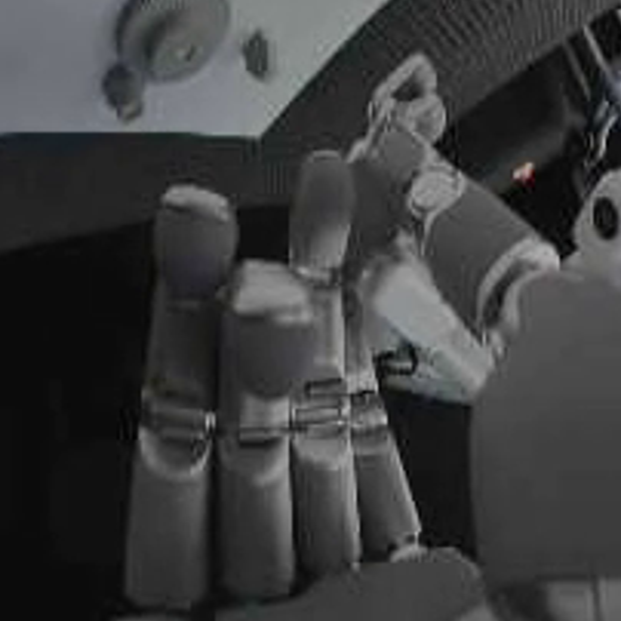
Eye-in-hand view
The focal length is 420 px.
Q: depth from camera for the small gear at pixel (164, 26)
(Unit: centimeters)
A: Approximately 18.4cm.
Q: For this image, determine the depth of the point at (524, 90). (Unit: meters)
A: Estimated at 1.120m.
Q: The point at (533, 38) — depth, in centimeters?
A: It's about 45.1cm away.
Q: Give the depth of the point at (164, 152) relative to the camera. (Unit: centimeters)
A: Estimated at 31.0cm.
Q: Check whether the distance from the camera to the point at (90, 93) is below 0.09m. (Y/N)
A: N
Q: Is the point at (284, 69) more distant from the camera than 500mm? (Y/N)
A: N
